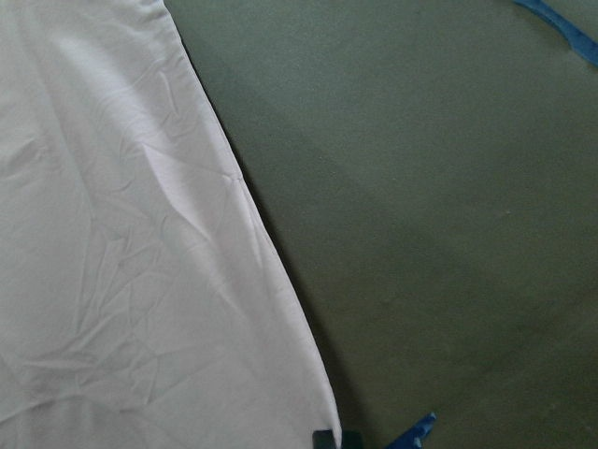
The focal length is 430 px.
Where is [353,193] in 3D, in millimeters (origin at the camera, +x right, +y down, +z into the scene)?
(30, -17, 244)

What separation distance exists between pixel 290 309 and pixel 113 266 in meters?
0.129

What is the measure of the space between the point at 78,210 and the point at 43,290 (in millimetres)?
57

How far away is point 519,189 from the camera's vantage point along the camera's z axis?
0.221 m

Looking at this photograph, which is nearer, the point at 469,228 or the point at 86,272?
the point at 469,228

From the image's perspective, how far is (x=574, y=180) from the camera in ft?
0.703

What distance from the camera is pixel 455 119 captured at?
237 mm

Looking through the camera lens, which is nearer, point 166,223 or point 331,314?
point 331,314

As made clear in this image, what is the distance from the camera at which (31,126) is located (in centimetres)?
31.9

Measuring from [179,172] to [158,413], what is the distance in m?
0.145

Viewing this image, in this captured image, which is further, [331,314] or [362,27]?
[362,27]

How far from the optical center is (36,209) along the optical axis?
0.303 meters

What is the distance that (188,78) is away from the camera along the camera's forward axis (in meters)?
0.290

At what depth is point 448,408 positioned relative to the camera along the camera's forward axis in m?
0.209

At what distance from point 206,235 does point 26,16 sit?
0.253 meters

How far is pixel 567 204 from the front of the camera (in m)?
0.213

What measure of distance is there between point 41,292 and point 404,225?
23.8 centimetres

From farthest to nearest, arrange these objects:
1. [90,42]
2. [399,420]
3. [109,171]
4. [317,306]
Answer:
[90,42] → [109,171] → [317,306] → [399,420]

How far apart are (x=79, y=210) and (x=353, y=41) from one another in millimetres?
211

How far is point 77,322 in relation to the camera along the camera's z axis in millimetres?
275

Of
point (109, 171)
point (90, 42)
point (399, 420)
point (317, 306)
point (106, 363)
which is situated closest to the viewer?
point (399, 420)

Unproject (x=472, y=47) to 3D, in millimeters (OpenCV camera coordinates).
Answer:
(97, -99, 243)

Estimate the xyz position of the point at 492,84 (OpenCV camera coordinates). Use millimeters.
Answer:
(105, -75, 235)
